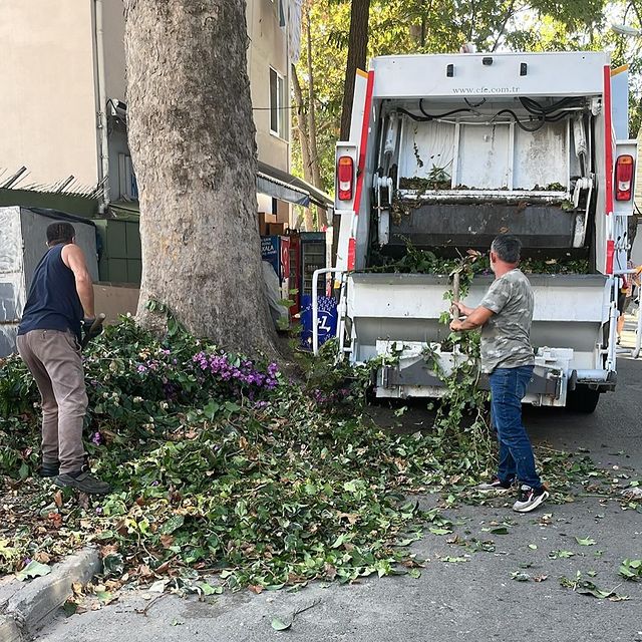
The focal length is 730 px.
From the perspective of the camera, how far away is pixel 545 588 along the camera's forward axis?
3.47m

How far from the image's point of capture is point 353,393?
5965mm

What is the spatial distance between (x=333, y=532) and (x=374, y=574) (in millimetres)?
468

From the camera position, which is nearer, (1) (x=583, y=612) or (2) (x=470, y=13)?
(1) (x=583, y=612)

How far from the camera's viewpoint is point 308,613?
10.7 feet

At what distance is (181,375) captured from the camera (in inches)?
221

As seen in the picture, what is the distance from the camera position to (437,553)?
3896 millimetres

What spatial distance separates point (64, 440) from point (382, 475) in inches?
83.1

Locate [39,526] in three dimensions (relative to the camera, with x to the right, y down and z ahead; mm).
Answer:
(-1540, 1122, 3982)

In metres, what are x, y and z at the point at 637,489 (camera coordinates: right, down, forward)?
(2.13, 1.13, 4.91)

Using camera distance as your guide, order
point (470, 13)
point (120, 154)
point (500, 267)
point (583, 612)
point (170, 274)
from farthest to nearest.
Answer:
point (470, 13)
point (120, 154)
point (170, 274)
point (500, 267)
point (583, 612)

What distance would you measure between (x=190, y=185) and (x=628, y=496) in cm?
407

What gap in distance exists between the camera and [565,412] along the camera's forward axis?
7.28 metres

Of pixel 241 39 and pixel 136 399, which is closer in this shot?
pixel 136 399

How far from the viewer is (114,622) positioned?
3.22m

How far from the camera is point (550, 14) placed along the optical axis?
1503 centimetres

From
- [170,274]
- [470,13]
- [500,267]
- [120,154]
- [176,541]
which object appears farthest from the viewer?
[470,13]

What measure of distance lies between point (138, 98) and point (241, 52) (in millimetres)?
973

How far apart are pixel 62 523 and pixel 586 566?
2817 millimetres

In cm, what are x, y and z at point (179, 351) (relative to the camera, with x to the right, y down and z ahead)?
(-113, 24, 580)

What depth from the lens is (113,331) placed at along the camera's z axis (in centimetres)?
594

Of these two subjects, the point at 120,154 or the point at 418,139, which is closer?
the point at 418,139

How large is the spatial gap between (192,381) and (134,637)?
2.69m
